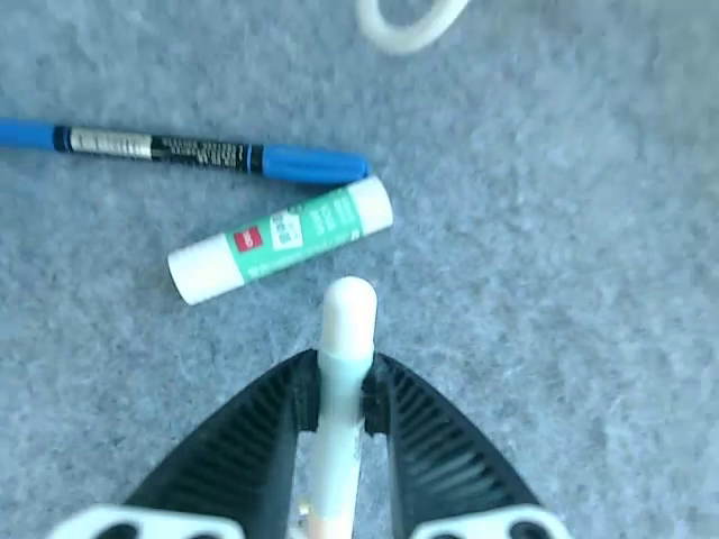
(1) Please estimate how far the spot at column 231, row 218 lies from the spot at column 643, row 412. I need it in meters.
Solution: 0.185 meters
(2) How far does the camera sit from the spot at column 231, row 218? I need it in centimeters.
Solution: 19.6 centimeters
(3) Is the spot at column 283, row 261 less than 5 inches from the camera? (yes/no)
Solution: no
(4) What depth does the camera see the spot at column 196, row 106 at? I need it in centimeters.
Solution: 19.6 centimeters
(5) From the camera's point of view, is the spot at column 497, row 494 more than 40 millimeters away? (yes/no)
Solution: yes
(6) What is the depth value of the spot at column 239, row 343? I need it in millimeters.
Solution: 192 millimeters
